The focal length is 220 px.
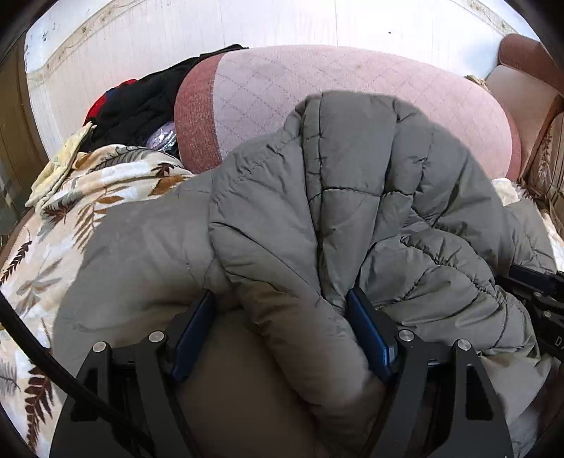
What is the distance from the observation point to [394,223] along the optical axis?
0.340ft

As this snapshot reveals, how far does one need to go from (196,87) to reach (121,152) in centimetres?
19.3

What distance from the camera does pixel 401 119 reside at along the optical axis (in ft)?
0.341

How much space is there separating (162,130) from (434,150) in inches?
17.94

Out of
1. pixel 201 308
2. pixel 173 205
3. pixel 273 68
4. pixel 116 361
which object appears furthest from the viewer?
pixel 273 68

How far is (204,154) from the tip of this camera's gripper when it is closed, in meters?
0.288

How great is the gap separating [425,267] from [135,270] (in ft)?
0.511

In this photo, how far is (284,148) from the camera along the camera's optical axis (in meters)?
0.114

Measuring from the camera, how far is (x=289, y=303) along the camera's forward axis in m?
0.088

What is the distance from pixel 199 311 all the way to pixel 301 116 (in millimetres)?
126

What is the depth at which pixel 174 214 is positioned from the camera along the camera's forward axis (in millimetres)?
123

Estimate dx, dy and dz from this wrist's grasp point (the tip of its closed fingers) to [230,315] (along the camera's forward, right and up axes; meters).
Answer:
(-0.026, -0.026, -0.006)

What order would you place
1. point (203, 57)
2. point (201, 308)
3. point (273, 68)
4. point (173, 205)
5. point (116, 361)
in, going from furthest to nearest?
point (203, 57), point (273, 68), point (173, 205), point (201, 308), point (116, 361)

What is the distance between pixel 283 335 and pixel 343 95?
5.58 inches

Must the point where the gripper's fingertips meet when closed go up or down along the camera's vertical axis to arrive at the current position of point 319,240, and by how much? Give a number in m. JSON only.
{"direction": "up", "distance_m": 0.032}

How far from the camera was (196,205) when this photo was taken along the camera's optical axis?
4.97 inches

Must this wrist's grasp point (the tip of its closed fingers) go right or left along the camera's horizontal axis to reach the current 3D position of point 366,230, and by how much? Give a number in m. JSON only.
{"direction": "right", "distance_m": 0.042}

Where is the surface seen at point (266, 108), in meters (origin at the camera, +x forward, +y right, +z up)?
(0.276, -0.020, 0.183)

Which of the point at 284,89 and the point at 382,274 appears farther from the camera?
the point at 284,89

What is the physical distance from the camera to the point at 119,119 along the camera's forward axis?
0.358 meters

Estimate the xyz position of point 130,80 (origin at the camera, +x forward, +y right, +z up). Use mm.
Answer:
(419, -468, 480)

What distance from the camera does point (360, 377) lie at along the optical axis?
2.42 inches

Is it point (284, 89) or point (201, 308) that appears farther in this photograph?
point (284, 89)

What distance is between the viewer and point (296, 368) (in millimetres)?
71

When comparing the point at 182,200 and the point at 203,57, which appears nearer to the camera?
the point at 182,200

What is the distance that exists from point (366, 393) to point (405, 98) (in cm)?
37.2

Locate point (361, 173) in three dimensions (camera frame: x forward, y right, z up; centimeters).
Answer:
(10.1, 4.1, 3.1)
